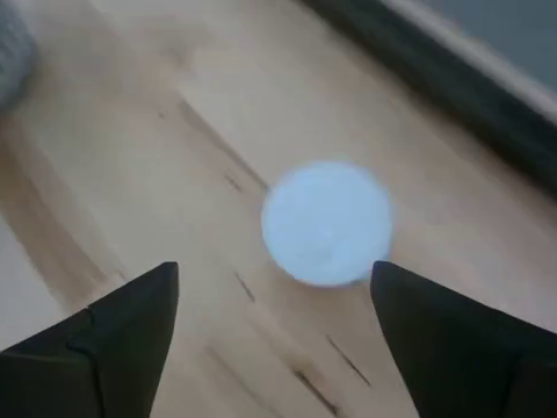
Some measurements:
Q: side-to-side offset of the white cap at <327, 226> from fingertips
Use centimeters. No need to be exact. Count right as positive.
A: 2
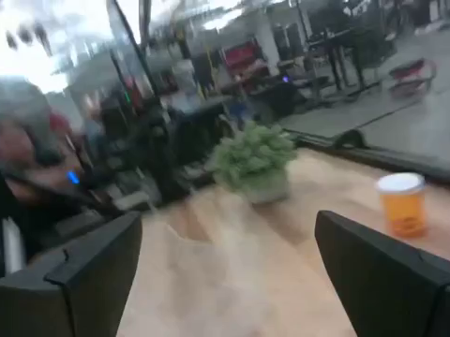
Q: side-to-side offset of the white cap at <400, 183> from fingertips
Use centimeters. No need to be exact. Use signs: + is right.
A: 22
